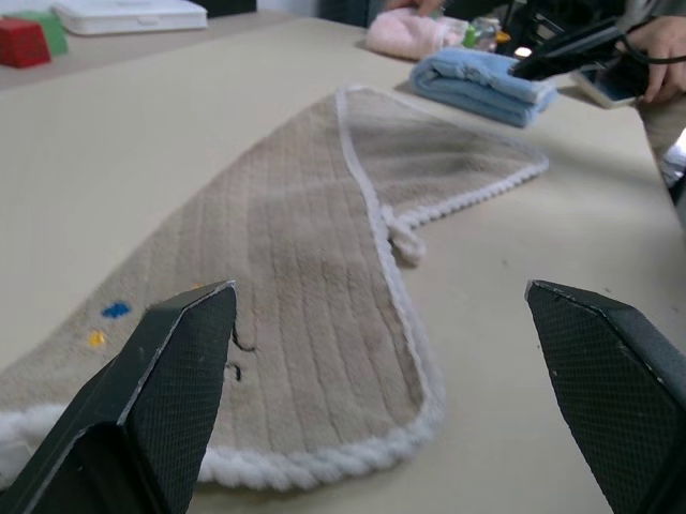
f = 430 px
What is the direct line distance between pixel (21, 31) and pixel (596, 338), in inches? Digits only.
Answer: 22.7
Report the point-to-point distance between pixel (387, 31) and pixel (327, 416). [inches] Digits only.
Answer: 25.5
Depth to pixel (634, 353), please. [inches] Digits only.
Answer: 2.6
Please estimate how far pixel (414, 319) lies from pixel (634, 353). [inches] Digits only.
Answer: 5.3
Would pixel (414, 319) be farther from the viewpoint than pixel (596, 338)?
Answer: yes
